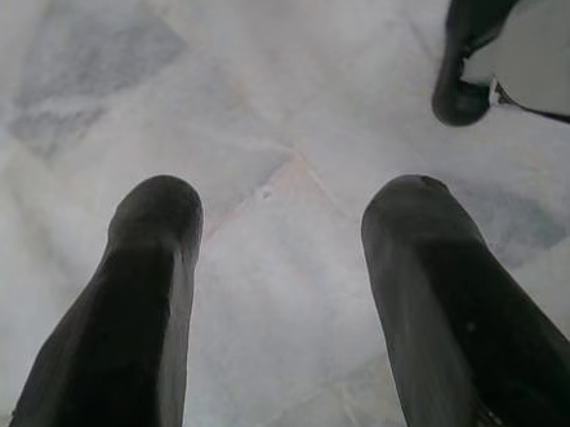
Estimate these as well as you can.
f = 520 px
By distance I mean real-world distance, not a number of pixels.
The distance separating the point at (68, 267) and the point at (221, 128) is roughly 0.28 meters.
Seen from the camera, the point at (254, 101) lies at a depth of 0.59 meters.
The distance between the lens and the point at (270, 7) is 0.56 meters.
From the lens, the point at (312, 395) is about 0.68 meters away.
